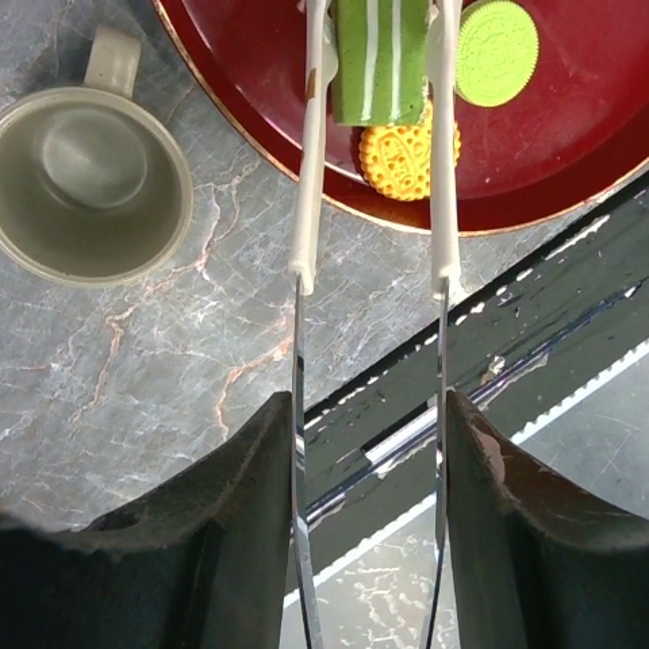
Suppose the camera were aimed squarely at the green round located at (496, 52). Which way, right or left, should it pan to center the orange cookie located at (396, 150)? Answer: left
If the green round located at (496, 52) swapped spots with whatever lies at the centre of the frame, would the green round located at (496, 52) head right or left? Answer: left
Suppose someone rolled the orange cookie located at (396, 150) directly at the grey mug located at (83, 183). Would it head toward the right or left of the photo? Answer: left
If this photo were printed as a transparency, would the grey mug located at (83, 183) appear on the right or left when viewed face-up? Answer: left
